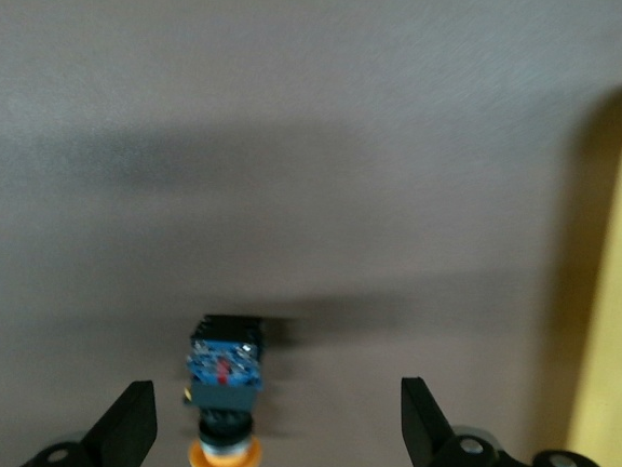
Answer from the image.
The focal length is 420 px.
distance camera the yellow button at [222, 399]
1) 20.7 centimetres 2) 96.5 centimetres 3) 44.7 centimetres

1

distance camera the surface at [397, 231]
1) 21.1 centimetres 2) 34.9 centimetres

1

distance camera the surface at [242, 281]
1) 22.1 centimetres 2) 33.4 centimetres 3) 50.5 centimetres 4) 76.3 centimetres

1

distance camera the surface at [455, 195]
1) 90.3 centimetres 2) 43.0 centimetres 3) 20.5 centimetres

3

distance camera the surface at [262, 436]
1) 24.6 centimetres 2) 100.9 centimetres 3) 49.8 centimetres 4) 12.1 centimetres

1

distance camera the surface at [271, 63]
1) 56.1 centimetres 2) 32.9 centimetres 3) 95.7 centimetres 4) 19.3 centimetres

4

